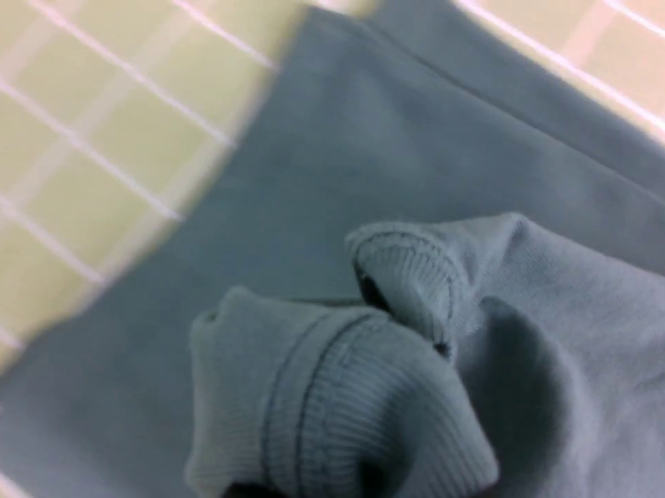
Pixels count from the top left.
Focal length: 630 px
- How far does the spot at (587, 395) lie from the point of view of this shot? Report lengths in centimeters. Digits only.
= 21.7
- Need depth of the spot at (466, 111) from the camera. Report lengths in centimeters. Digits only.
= 24.9
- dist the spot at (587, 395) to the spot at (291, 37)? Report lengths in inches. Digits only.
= 7.4
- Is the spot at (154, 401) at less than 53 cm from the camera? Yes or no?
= Yes.
